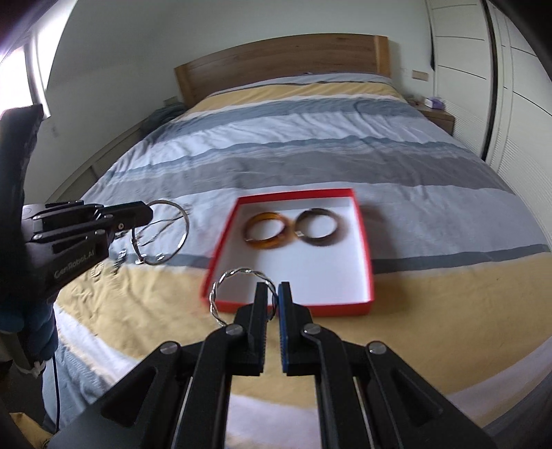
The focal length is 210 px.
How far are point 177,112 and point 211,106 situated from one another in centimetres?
62.9

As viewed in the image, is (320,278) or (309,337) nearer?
(309,337)

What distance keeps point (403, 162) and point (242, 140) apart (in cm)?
50.8

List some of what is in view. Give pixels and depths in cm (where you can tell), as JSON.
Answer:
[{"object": "box", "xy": [363, 243], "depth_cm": 25.5}, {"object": "striped bedspread", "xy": [311, 152], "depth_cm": 51.7}, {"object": "thin hoop", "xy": [174, 235]}, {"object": "twisted bangle", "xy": [235, 290]}]

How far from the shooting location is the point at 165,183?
56.5 cm

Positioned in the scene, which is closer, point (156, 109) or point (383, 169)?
point (383, 169)

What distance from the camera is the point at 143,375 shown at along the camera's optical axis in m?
0.05

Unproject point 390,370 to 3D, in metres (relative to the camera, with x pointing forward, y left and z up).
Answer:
(0.050, -0.037, -0.044)

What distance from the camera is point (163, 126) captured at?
3.895 ft

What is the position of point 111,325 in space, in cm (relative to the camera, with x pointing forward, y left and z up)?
(25.2, 27.1, -15.6)

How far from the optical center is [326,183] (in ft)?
1.33

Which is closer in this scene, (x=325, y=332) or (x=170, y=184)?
(x=325, y=332)

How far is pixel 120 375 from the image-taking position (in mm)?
190

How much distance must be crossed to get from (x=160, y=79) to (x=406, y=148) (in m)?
2.16

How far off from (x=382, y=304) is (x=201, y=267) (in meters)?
0.26

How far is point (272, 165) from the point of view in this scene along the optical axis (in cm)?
49.6

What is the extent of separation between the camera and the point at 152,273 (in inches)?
12.62

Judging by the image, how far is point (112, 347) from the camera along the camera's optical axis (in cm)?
22.6
